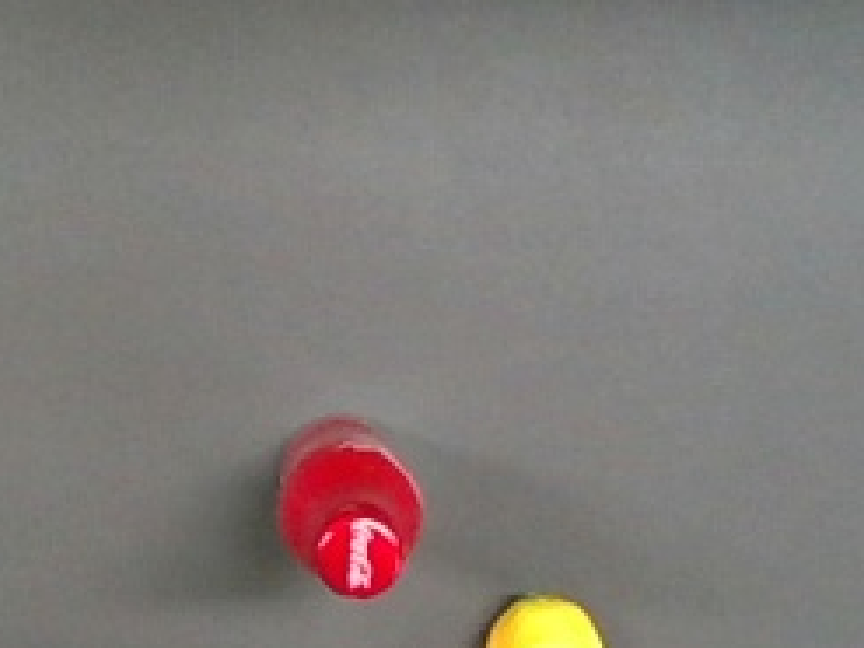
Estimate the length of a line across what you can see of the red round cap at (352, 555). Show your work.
Real size ≈ 2.8 cm
Endpoints: (313, 555), (404, 555)
Apparent size = 404 - 313 = 91 px
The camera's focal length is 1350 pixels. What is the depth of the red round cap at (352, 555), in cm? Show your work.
Depth = focal length × real size / apparent size = 1350 × 2.8 / 91 = 41.5 cm
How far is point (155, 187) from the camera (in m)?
0.579
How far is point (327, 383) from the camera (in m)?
0.591
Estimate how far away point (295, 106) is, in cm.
57.5
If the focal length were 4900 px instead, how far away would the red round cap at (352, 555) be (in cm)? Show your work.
Depth = focal length × real size / apparent size = 4900 × 2.8 / 91 = 150.8 cm
